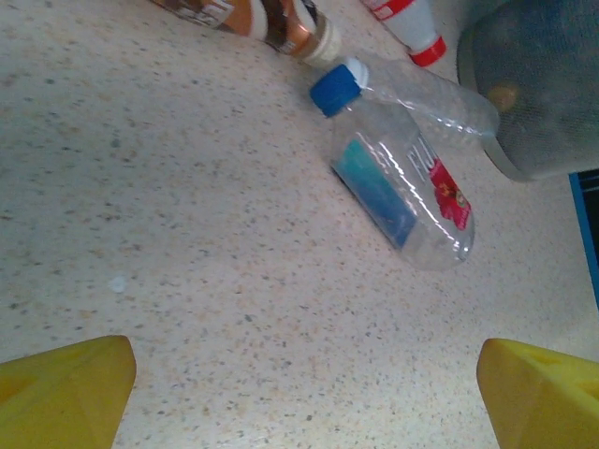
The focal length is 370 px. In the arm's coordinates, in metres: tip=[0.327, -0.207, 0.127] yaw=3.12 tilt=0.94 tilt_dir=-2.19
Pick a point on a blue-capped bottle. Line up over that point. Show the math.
Blue-capped bottle: pixel (397, 183)
Where the gripper would land: (166, 337)
Gap right in the picture ~ 0.126 m
Gap up in the picture ~ 0.097 m
Picture right, in the arm's axes = (cos(yaw), sin(yaw)) = (cos(3.12), sin(3.12)) = (-1.000, 0.022)
Picture up, in the arm's axes = (-sin(yaw), cos(yaw)) = (-0.022, -1.000)
Move = gap right * picture right + gap up * picture up = 0.126 * (-1.000, 0.022) + 0.097 * (-0.022, -1.000) = (-0.128, -0.094) m
Target = tip + move = (0.327, -0.207) + (-0.128, -0.094) = (0.199, -0.301) m
Length of the move = sqrt((-0.128)**2 + (-0.094)**2) = 0.159 m
Already lined up (within 0.02 m)? 0.159 >= 0.02, so no
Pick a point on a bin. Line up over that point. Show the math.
Bin: pixel (544, 94)
Where the gripper would land: (166, 337)
Gap right in the picture ~ 0.306 m
Gap up in the picture ~ 0.221 m
Picture right, in the arm's axes = (cos(yaw), sin(yaw)) = (cos(3.12), sin(3.12)) = (-1.000, 0.022)
Picture up, in the arm's axes = (-sin(yaw), cos(yaw)) = (-0.022, -1.000)
Move = gap right * picture right + gap up * picture up = 0.306 * (-1.000, 0.022) + 0.221 * (-0.022, -1.000) = (-0.311, -0.214) m
Target = tip + move = (0.327, -0.207) + (-0.311, -0.214) = (0.016, -0.421) m
Length of the move = sqrt((-0.311)**2 + (-0.214)**2) = 0.378 m
Already lined up (within 0.02 m)? 0.378 >= 0.02, so no
